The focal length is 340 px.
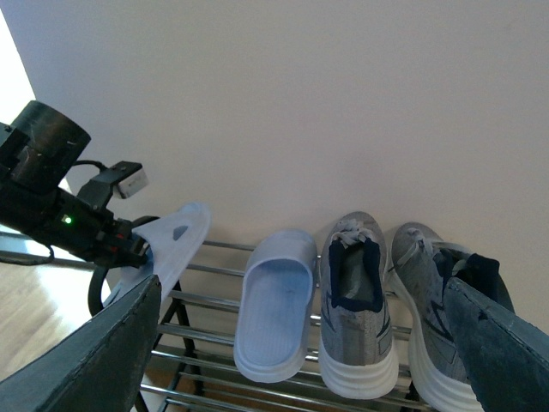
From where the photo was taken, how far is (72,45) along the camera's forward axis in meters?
0.478

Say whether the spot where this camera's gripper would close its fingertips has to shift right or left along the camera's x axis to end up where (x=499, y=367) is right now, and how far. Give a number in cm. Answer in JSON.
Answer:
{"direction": "right", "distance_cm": 4.4}

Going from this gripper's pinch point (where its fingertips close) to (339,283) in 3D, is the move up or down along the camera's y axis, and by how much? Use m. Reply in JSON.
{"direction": "down", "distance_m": 0.054}

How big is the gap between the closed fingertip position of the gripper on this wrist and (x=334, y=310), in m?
0.247

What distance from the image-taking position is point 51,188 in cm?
31.7

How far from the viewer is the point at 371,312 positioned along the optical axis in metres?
0.310

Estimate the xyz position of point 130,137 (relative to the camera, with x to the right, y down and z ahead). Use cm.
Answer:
(-22.7, -11.4, 53.8)

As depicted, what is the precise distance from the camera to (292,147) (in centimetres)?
49.2

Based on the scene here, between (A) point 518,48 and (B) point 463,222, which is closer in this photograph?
(A) point 518,48

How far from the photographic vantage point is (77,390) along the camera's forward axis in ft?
0.207

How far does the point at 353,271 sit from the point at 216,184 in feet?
0.905

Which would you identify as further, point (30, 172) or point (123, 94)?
point (123, 94)

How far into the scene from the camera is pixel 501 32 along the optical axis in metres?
0.373

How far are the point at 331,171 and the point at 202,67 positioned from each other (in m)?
0.229

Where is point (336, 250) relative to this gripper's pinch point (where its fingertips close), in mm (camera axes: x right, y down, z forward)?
(62, 23, 286)

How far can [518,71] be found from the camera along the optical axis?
38.9cm

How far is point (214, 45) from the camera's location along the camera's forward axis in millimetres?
440

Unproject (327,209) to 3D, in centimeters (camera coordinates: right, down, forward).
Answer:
(8.2, 0.0, 53.4)

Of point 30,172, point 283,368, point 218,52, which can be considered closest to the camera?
point 30,172

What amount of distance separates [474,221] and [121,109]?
21.76 inches

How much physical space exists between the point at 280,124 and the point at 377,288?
25.9 cm

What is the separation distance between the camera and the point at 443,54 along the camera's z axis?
1.296 ft

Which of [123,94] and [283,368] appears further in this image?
[123,94]

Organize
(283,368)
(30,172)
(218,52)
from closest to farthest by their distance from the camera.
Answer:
1. (30,172)
2. (283,368)
3. (218,52)

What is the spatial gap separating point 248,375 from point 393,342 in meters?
0.157

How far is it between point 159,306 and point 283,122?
41.0 cm

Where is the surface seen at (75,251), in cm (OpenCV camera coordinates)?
(-21.0, 4.4, 35.9)
